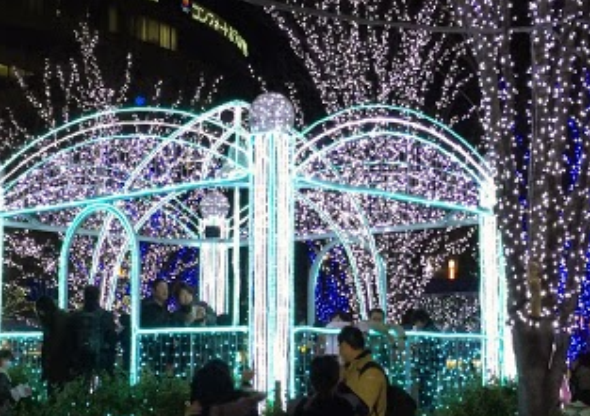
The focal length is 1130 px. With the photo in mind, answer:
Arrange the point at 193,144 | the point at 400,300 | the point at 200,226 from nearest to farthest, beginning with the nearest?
the point at 193,144 < the point at 200,226 < the point at 400,300

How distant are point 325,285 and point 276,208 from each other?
67.3 ft

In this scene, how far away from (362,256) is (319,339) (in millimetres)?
6970

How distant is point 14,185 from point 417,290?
15.7m

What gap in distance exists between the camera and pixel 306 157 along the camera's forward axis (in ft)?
37.7

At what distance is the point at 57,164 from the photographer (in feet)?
42.8

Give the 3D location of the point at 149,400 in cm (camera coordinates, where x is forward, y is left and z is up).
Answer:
(983, 127, -168)

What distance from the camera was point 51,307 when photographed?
458 inches

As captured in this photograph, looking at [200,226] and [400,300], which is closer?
[200,226]

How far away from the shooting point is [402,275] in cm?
2614

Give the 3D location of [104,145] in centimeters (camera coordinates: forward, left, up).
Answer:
(1336, 224, 73)

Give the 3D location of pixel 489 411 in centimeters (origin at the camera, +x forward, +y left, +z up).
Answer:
(1123, -193, -202)

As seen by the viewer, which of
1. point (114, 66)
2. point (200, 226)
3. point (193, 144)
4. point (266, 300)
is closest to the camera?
point (266, 300)

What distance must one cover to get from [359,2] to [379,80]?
1.54 meters

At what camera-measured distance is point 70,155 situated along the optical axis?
44.1 feet

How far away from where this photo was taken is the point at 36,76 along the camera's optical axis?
1826 inches

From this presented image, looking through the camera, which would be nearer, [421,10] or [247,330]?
[247,330]

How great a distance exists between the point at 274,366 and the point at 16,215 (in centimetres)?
519

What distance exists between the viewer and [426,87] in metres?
22.8

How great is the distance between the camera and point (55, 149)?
543 inches

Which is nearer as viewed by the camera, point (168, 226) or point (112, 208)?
point (112, 208)

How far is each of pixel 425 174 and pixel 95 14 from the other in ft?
147

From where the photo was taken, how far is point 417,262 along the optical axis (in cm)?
2840
